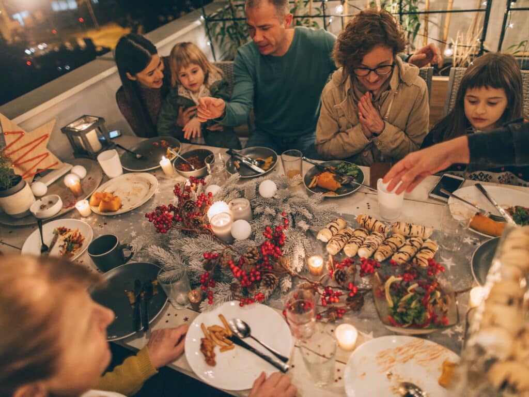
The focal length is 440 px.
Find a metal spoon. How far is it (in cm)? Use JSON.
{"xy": [247, 333], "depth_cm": 110.9}
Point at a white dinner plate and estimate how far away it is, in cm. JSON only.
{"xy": [239, 357], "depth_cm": 107.3}
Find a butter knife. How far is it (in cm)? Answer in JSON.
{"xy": [260, 353], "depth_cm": 106.0}
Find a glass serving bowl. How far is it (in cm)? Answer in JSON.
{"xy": [414, 301], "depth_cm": 102.9}
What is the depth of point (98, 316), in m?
0.81
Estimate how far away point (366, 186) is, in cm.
145.5
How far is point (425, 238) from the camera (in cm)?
123.3
